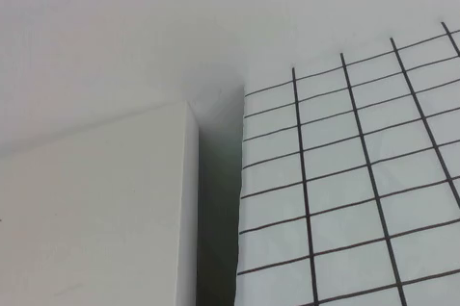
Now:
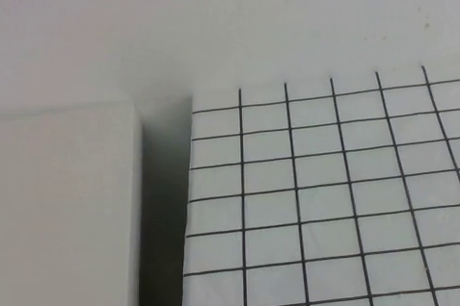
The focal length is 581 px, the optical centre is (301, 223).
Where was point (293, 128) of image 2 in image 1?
[353, 86]
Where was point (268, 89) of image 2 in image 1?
[323, 61]
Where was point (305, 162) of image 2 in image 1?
[369, 111]
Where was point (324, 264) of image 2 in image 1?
[403, 196]
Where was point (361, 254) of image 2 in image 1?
[448, 179]
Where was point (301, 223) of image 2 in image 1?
[370, 164]
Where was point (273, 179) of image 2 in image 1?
[334, 132]
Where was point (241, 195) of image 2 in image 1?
[300, 152]
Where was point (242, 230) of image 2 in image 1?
[303, 182]
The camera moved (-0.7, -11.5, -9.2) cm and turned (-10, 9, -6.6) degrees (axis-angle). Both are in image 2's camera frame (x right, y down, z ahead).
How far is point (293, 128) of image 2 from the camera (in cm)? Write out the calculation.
Same point in image 1: (353, 86)
Lens distortion: small
Without the rotation = (353, 86) rotated by (10, -9, 6.6) degrees = (284, -24)
Parallax in y = -24 − 128 = -152 px
Pixels from centre = -24 − 223 = -247 px
Depth = (focal length × move down − pixels from centre × move ahead) / parallax = (581 × (-11.5) − (-247) × (-9.2)) / (-152) = (-6681.5 − 2272.4) / (-152) = -8953.9 / (-152) = 58.9 cm
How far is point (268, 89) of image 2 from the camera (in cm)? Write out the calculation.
Same point in image 1: (323, 61)
Lens distortion: small
Without the rotation = (323, 61) rotated by (10, -9, 6.6) degrees = (256, -57)
Parallax in y = -57 − 89 = -146 px
Pixels from centre = -57 − 223 = -280 px
Depth = (focal length × move down − pixels from centre × move ahead) / parallax = (581 × (-11.5) − (-280) × (-9.2)) / (-146) = (-6681.5 − 2576) / (-146) = -9257.5 / (-146) = 63.4 cm
